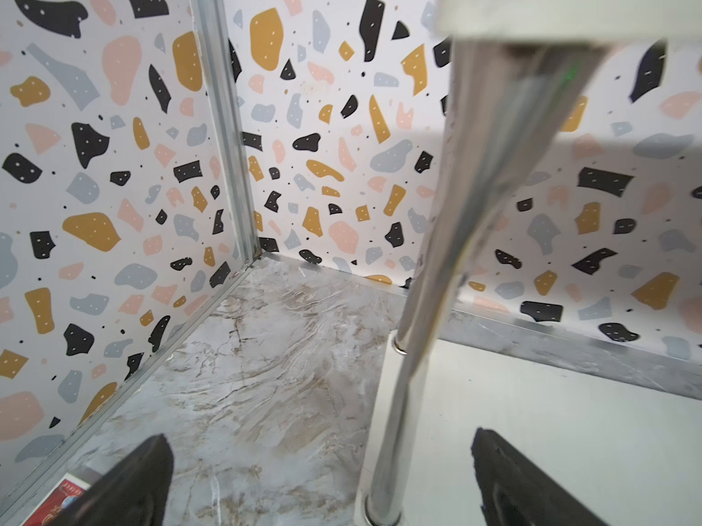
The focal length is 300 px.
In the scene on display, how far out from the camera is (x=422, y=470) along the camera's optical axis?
247 millimetres

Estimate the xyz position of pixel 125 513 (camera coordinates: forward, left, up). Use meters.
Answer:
(0.064, 0.052, -0.054)

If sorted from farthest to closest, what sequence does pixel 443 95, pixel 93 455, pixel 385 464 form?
pixel 443 95, pixel 93 455, pixel 385 464

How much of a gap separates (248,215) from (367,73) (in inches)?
11.98

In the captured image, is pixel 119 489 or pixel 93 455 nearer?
pixel 119 489

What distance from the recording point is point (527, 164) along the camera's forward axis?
2.71 inches

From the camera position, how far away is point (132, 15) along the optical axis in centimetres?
33.9

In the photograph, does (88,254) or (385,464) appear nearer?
(385,464)

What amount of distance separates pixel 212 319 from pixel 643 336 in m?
0.632

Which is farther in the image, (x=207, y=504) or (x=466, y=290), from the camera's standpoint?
(x=466, y=290)

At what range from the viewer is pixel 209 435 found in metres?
0.314

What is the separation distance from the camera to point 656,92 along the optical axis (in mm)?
348

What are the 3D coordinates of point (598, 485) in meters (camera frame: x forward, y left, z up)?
(0.252, -0.193, -0.164)

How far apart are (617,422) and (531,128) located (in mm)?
349

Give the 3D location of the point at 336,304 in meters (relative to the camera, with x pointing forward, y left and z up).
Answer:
(0.489, 0.026, -0.064)

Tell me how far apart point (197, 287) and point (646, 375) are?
655 mm

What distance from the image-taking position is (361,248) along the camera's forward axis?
550 millimetres

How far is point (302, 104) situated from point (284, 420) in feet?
1.330

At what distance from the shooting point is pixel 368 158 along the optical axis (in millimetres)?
467

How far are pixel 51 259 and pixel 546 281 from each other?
0.637 metres

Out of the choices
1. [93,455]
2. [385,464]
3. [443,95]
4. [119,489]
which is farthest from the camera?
[443,95]

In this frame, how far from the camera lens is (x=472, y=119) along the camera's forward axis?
6.7 centimetres

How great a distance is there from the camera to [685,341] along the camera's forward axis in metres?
0.461
